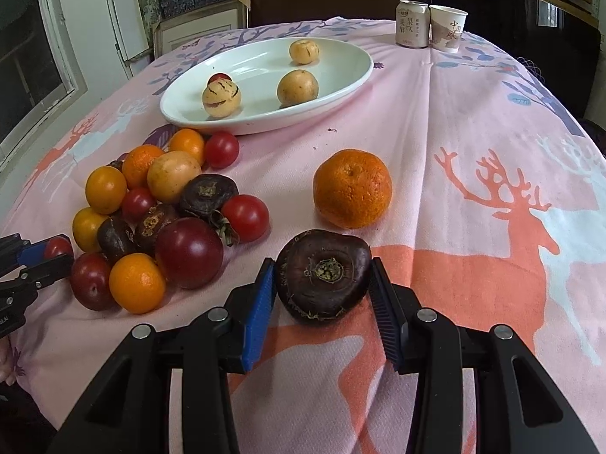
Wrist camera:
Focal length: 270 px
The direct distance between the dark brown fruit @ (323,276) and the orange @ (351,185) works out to 53 millimeters.
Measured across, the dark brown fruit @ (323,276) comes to 40 millimeters.
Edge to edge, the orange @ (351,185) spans 45 millimeters.
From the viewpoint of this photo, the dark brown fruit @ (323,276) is 106 millimeters away.
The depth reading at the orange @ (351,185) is 139 millimeters.
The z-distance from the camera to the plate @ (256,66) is 357 millimeters.
